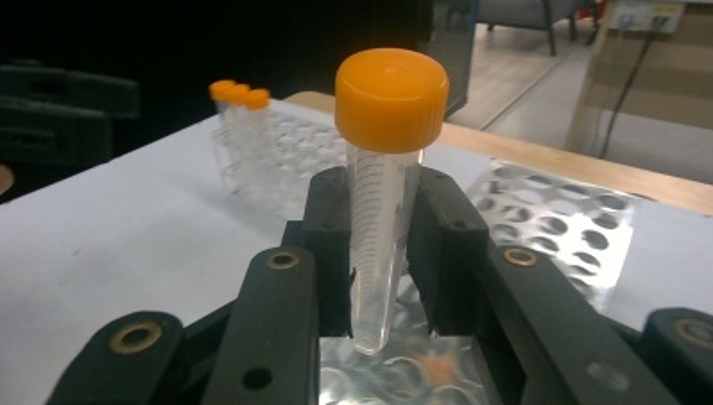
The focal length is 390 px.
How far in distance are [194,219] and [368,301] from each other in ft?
1.059

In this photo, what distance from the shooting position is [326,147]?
35.3 centimetres

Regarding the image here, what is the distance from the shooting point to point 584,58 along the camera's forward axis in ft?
9.963

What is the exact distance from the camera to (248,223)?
37.7 cm

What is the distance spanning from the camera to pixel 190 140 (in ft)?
1.737

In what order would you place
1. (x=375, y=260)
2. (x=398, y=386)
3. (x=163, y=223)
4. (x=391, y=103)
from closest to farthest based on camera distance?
(x=391, y=103) < (x=375, y=260) < (x=398, y=386) < (x=163, y=223)

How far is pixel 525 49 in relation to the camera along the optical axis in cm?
331.8

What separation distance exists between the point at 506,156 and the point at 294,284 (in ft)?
1.584

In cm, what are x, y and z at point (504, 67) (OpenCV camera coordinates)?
(110.5, -101.3, 292.3)

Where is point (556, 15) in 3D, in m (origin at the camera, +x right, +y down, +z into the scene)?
(1.586, -1.488, 3.099)

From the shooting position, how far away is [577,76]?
2.716 m

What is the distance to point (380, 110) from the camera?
0.068 meters

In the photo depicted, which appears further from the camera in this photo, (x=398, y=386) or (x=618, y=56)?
(x=618, y=56)

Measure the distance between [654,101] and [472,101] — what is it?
3.923 feet

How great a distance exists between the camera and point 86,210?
40.6 centimetres

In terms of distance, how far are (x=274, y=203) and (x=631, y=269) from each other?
0.309 metres

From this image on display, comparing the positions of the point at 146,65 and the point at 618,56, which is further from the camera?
the point at 618,56

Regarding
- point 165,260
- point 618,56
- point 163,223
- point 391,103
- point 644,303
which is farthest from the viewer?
point 618,56

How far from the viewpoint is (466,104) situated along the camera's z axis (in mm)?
2356

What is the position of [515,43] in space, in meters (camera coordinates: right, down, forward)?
(1.407, -1.408, 3.467)

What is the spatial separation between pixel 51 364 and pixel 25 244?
0.163m

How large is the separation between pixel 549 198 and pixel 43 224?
46.6 centimetres

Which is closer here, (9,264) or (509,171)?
(509,171)
